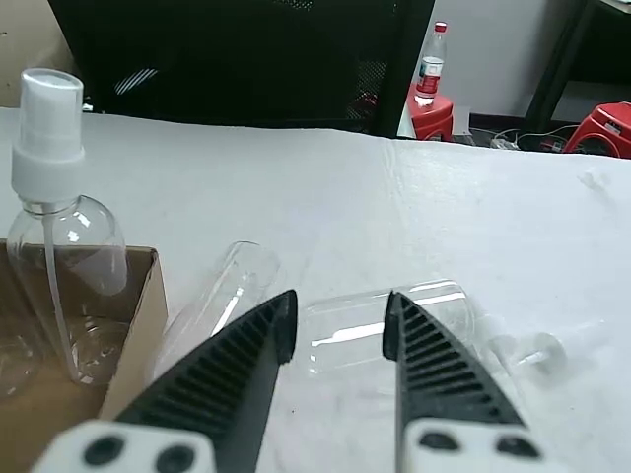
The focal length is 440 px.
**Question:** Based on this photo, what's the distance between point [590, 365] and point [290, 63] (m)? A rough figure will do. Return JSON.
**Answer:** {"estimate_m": 0.44}

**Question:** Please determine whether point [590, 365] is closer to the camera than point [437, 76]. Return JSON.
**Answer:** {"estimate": true}

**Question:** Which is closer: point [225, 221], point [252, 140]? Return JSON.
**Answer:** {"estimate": "point [225, 221]"}

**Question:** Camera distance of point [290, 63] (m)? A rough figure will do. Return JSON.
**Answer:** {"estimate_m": 0.53}

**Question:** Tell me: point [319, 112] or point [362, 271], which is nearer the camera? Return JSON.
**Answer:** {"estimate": "point [362, 271]"}

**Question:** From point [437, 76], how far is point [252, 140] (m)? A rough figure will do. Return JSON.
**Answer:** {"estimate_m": 0.81}

